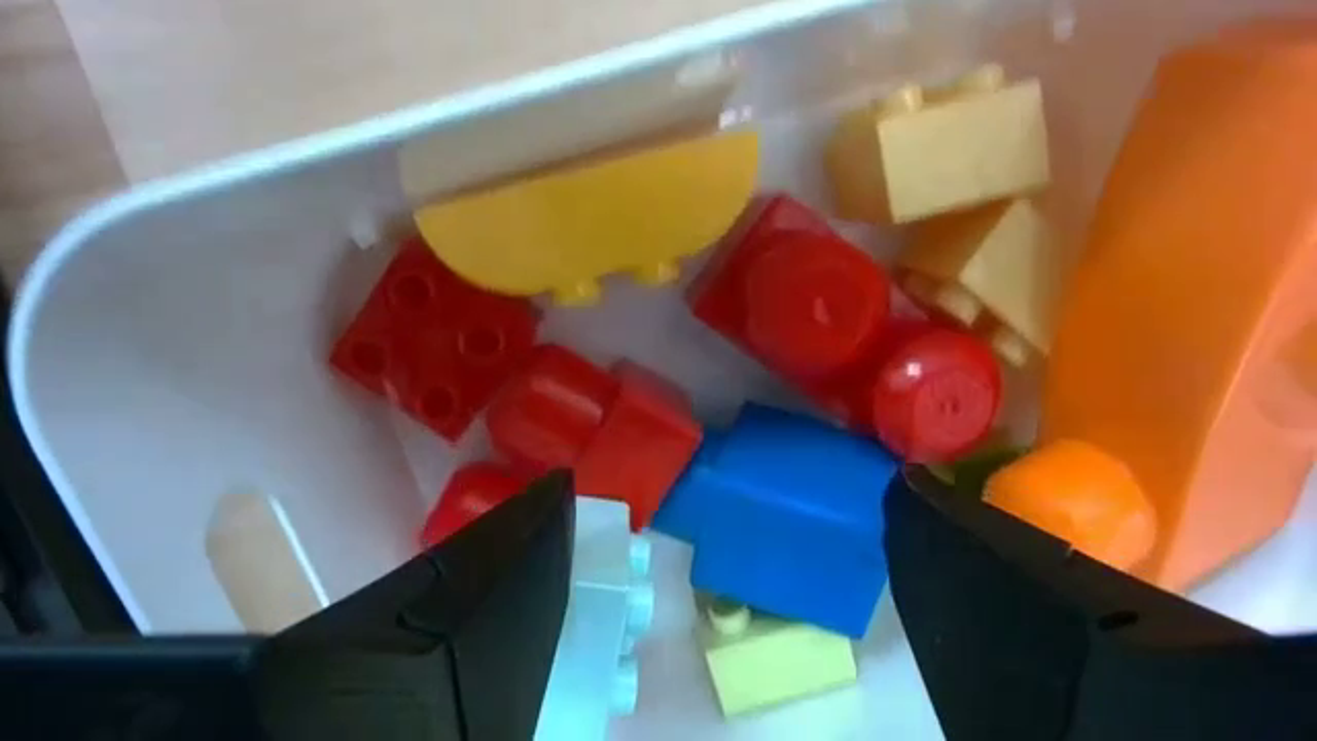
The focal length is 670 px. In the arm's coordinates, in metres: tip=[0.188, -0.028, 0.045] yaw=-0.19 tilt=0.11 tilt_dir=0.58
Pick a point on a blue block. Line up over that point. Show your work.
Blue block: pixel (791, 513)
Where the gripper would land: (705, 439)
Gap right in the picture ≈ 0.015 m
Gap up in the picture ≈ -0.011 m
Picture right, in the arm's axes = (cos(yaw), sin(yaw)) = (cos(-0.19), sin(-0.19)) = (0.982, -0.189)
Picture up, in the arm's axes = (-sin(yaw), cos(yaw)) = (0.189, 0.982)
Move = gap right × picture right + gap up × picture up = 0.015 × (0.982, -0.189) + (-0.011) × (0.189, 0.982) = (0.013, -0.014) m
Goal = tip + move = (0.188, -0.028) + (0.013, -0.014) = (0.201, -0.042) m
Length of the move = √(0.013² + (-0.014)²) = 0.019 m
Lined up before the move (within 0.02 m)? 0.019 < 0.02, so yes
